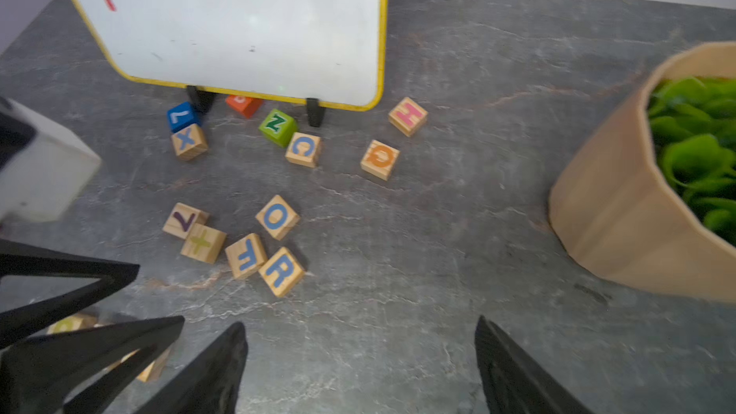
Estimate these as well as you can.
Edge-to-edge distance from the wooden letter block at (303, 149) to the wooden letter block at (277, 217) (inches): 1.5 inches
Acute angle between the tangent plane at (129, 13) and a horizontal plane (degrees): 65°
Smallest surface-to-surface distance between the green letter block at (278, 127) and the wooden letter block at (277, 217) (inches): 2.2 inches
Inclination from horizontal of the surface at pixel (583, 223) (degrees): 81°
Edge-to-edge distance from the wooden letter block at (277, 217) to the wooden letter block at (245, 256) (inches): 0.4 inches
